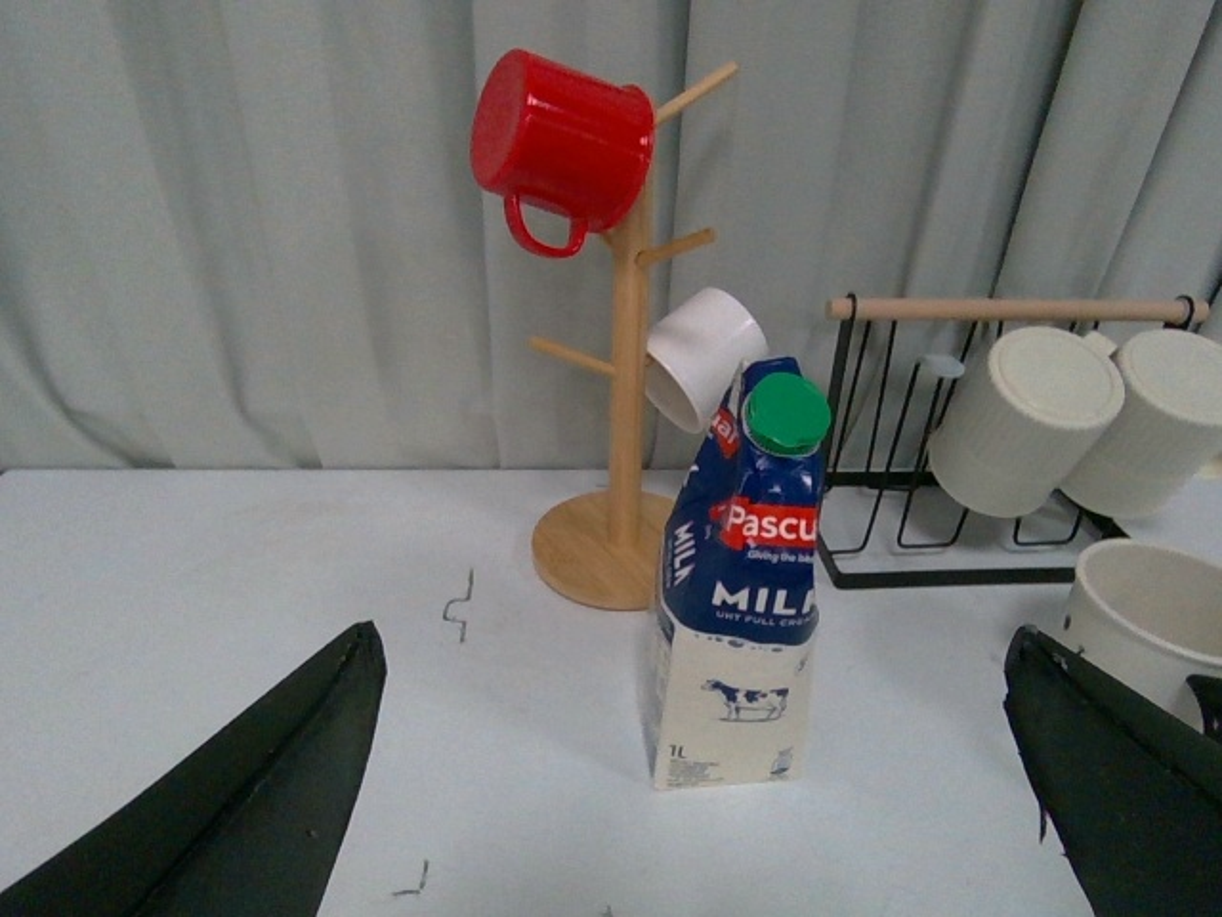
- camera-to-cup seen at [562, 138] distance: 350 millimeters
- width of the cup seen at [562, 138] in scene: 88 millimeters
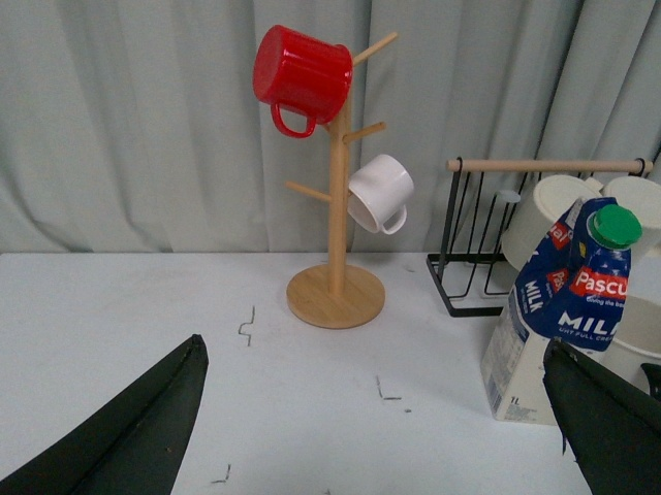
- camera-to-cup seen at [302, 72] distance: 348 millimeters
